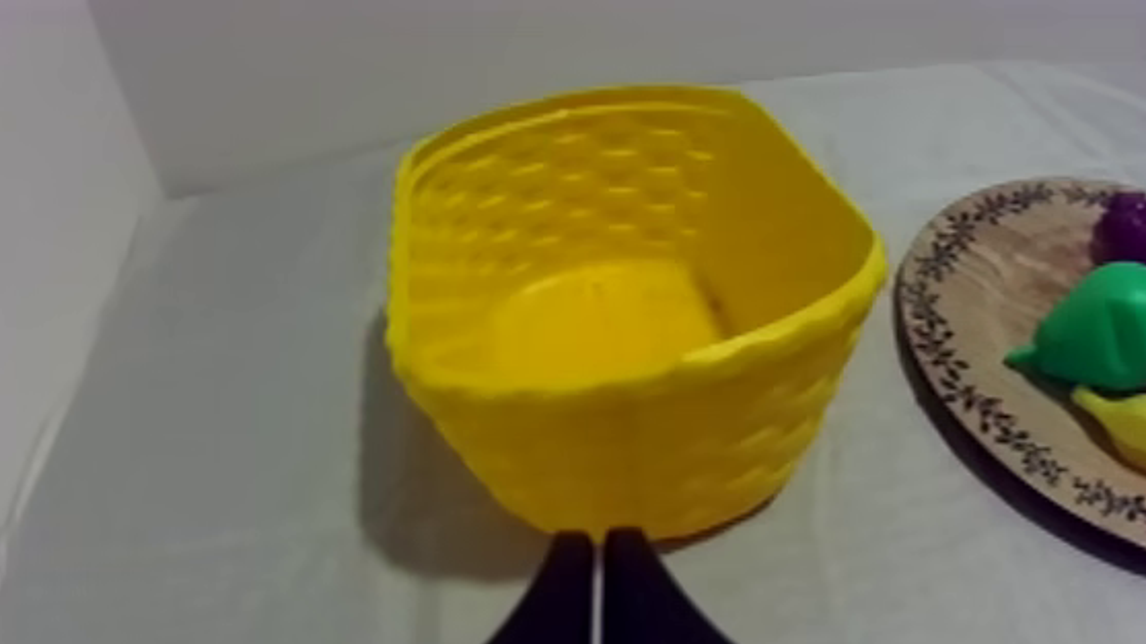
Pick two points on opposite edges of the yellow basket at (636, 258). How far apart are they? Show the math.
True size ~ 17.6 cm
Edge pixels: (390, 301), (863, 318)
Apparent size = sqrt((863 - 390)**2 + (318 - 301)**2) = 473 px
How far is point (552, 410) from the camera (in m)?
0.26
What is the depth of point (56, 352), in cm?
47.6
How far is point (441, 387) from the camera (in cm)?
25.7
